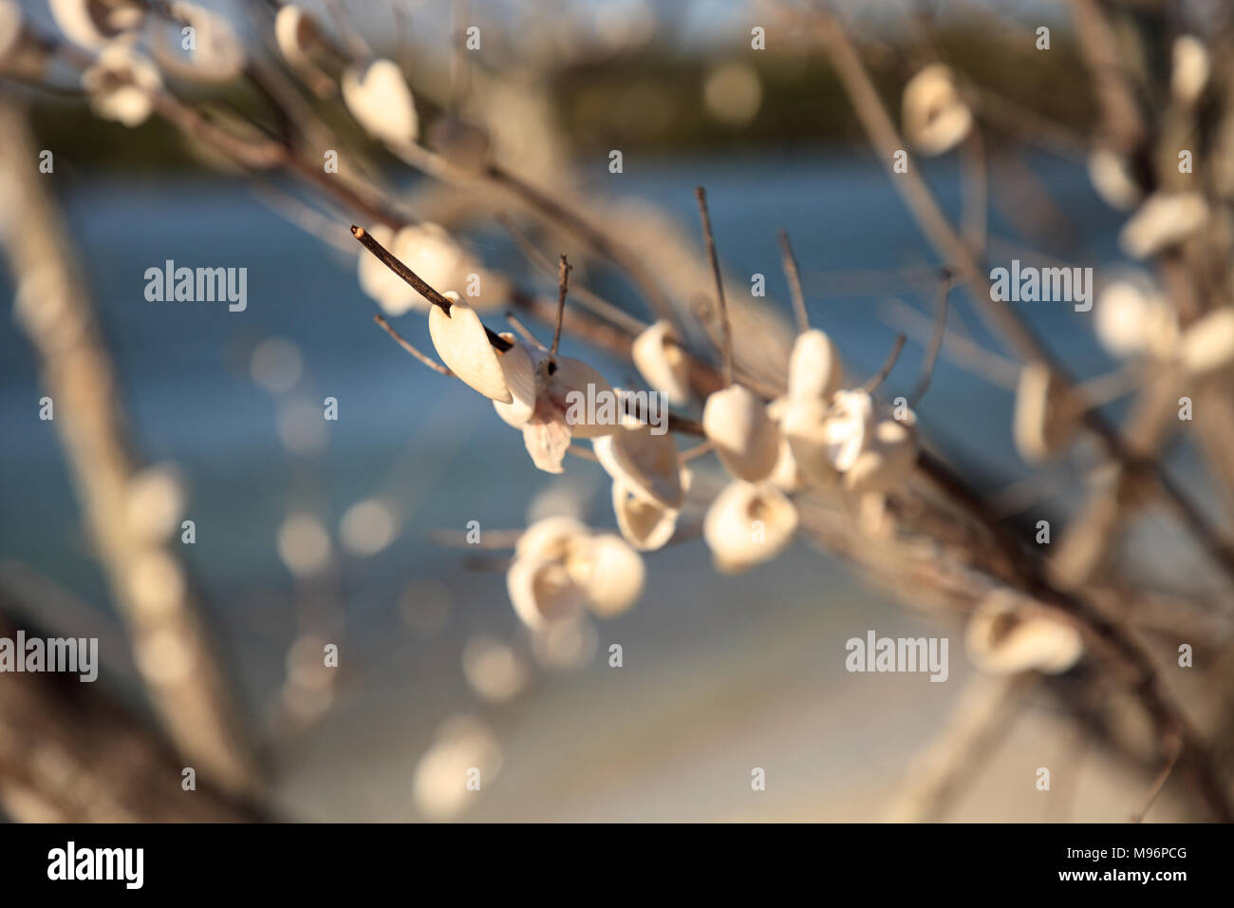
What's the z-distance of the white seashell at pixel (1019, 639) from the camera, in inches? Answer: 17.8
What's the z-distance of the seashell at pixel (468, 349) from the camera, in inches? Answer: 12.2
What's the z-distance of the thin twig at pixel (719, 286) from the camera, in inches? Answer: 13.6
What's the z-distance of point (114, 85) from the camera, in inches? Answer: 17.9
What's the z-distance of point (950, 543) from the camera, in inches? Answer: 16.6
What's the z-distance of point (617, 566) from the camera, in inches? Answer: 16.1
